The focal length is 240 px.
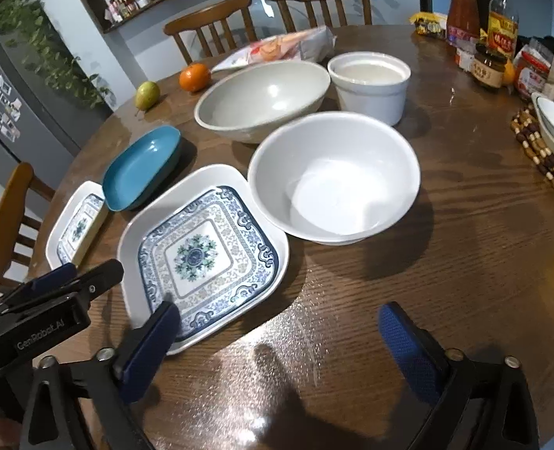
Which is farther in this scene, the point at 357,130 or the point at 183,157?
the point at 183,157

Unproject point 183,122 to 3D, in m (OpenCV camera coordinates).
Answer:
(-0.149, -0.164, 0.339)

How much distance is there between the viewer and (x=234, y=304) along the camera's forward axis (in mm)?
170

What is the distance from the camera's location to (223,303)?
0.567 ft

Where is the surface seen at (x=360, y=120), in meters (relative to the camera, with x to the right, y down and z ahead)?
(0.066, -0.084, 0.171)

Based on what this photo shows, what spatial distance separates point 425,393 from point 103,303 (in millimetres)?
285

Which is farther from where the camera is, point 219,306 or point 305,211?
point 305,211

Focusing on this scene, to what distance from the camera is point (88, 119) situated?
0.972 metres

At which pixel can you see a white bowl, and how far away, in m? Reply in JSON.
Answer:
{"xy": [332, 177], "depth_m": 0.201}

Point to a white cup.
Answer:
[370, 80]

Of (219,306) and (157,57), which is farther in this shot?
(157,57)

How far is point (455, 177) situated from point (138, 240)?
12.63 inches

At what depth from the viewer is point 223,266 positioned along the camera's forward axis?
18.9 centimetres

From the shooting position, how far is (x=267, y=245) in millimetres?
188

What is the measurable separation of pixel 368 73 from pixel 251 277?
24.7 cm

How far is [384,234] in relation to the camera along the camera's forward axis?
0.558 ft

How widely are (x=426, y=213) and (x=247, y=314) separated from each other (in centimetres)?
16.1

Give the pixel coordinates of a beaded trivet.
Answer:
(548, 158)

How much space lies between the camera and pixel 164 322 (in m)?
0.089

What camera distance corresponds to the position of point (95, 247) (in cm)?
25.2

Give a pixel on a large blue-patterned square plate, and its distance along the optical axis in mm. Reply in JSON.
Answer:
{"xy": [203, 256], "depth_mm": 198}
